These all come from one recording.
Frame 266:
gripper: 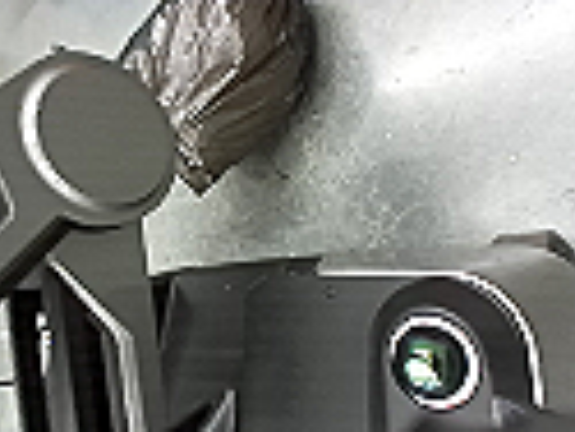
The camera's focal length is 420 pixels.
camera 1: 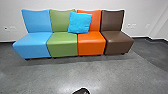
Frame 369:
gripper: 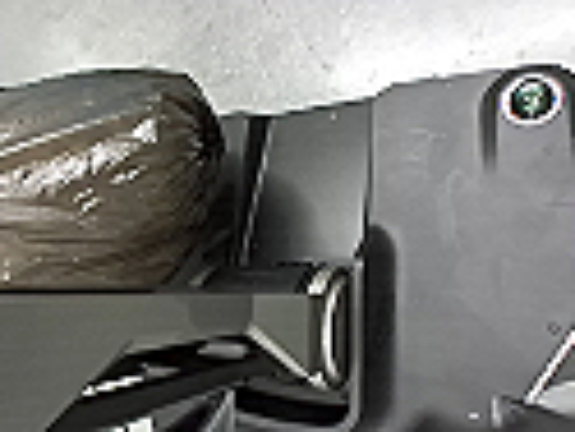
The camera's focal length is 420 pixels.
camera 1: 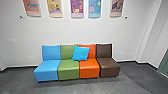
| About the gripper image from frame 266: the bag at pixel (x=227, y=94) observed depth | 58.4 centimeters |
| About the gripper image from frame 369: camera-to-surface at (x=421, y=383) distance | 40.0 centimeters |
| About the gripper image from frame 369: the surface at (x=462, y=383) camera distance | 38.4 centimeters |
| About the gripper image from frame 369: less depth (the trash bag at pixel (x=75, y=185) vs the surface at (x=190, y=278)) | the trash bag at pixel (x=75, y=185) |
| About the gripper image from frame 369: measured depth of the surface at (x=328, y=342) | 38.7 centimeters |
